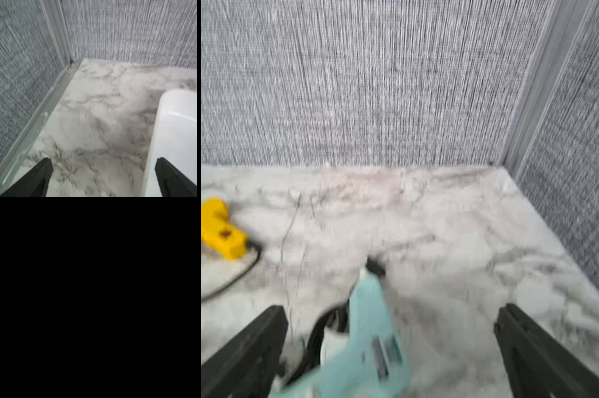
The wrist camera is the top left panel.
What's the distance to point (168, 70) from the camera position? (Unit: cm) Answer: 36.8 centimetres
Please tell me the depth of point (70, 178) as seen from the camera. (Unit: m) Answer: 0.195 metres
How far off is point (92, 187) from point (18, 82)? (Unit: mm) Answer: 281 millimetres
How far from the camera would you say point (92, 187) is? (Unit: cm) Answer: 18.5 centimetres
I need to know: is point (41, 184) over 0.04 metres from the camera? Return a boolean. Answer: True
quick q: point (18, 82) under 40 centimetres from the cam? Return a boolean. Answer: True
